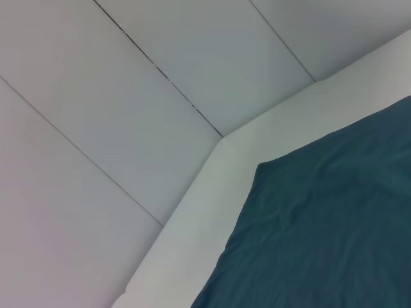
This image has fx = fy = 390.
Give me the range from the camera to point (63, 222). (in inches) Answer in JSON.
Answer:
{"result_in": 35.7}
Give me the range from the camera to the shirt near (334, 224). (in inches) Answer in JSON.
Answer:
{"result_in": 20.0}
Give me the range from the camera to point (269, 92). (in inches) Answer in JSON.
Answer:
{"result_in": 42.0}
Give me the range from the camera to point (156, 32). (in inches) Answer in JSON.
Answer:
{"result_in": 42.4}
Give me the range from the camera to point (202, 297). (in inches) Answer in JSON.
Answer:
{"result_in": 23.7}
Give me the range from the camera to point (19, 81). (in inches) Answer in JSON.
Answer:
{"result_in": 36.4}
